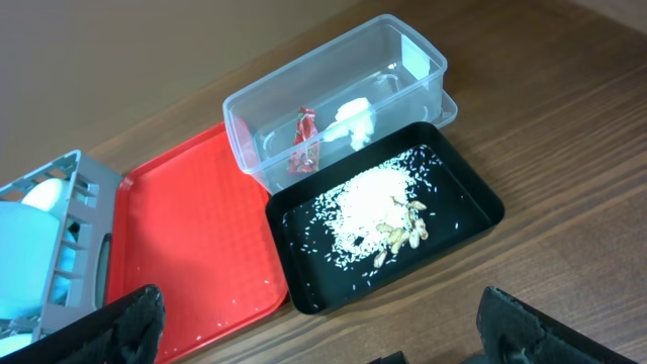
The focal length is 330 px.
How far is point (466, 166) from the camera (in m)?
0.407
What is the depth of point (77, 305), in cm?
46.3
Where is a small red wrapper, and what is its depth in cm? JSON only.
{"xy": [304, 158], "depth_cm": 45.4}
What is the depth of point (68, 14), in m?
0.607
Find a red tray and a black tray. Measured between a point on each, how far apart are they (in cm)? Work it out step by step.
Red tray: pixel (192, 247), depth ≈ 52.6 cm
Black tray: pixel (461, 201), depth ≈ 42.2 cm
Gap in the image plane ≈ 39.6 cm
Depth gap = 52.6 - 42.2 = 10.4 cm
Total distance = sqrt(gap in the image plane^2 + depth gap^2) = sqrt(39.6^2 + 10.4^2) = 40.9 cm
